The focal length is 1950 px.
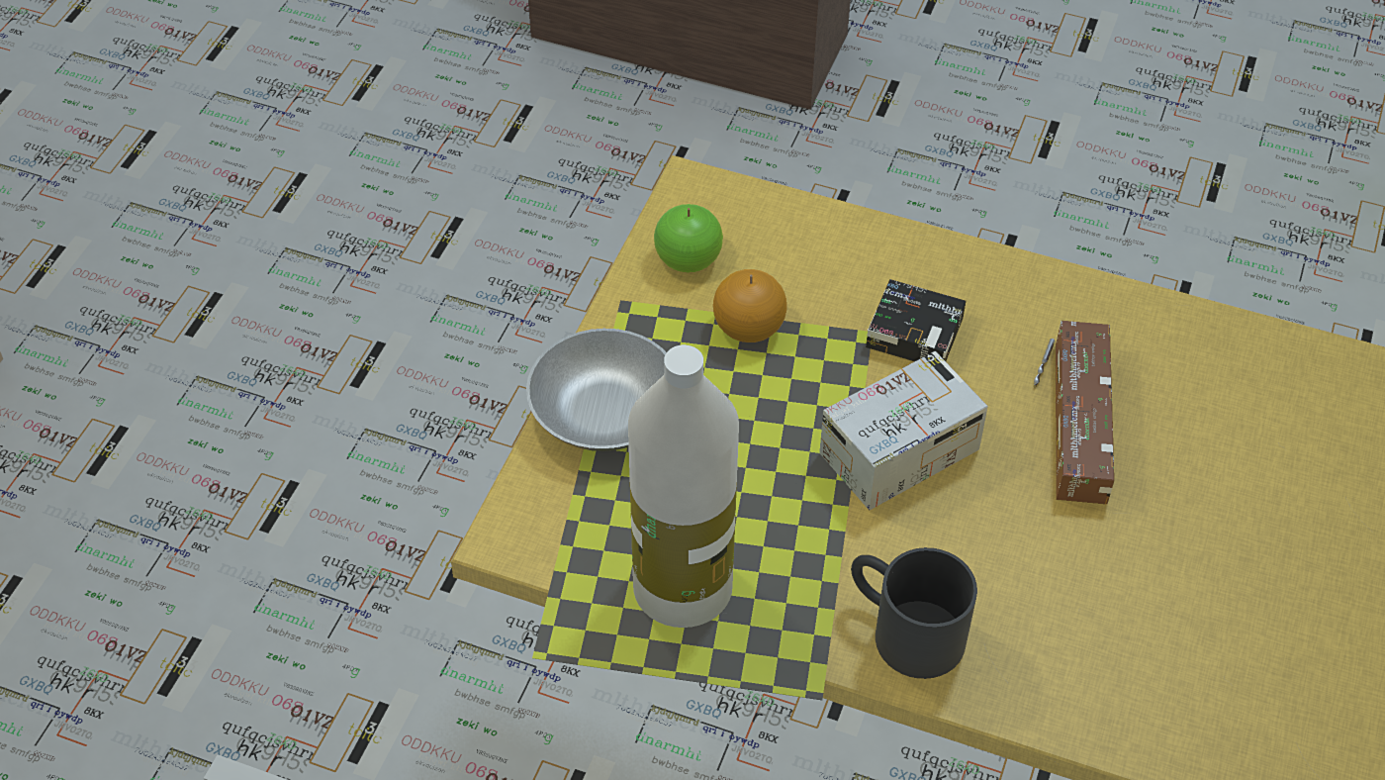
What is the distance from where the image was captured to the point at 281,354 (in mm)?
2992

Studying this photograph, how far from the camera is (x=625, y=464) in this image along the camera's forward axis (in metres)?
1.811

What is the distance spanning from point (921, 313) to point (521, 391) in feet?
3.814

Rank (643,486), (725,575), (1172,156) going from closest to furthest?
(643,486) < (725,575) < (1172,156)

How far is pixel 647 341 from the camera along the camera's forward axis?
1.859 m

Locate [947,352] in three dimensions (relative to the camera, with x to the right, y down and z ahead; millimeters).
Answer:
(245, -36, 1879)

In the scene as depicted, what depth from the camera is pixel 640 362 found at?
6.126ft

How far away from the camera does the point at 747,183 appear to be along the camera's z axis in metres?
2.043

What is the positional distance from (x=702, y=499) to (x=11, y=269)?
75.11 inches

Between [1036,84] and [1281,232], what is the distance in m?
0.501

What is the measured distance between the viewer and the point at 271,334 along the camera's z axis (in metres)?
3.019

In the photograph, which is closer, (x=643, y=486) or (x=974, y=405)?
(x=643, y=486)

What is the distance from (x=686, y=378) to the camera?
148.0 cm

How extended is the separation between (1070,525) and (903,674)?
226 millimetres

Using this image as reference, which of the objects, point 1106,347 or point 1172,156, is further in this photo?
point 1172,156

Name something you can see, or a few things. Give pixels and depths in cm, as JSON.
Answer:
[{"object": "bowl", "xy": [593, 386], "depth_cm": 186.5}, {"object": "box", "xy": [914, 322], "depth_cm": 188.7}]

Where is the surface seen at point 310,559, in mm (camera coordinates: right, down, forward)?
(-539, 239, 2757)

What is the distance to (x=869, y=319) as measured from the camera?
192.7 cm
